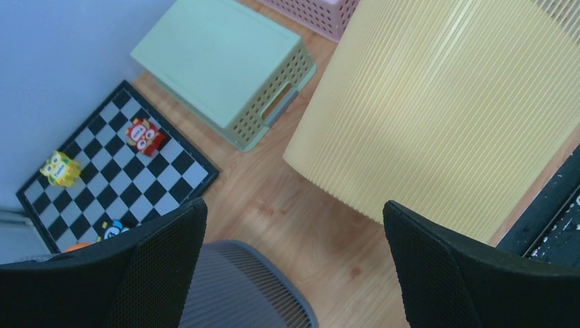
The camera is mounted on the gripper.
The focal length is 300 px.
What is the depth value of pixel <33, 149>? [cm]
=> 56.7 cm.
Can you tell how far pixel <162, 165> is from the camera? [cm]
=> 52.7 cm.
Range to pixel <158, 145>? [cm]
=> 53.9 cm.
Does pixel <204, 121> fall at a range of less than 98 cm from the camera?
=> Yes.
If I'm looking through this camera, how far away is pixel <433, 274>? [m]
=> 0.095 m.
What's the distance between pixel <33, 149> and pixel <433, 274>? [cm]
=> 73.1 cm.
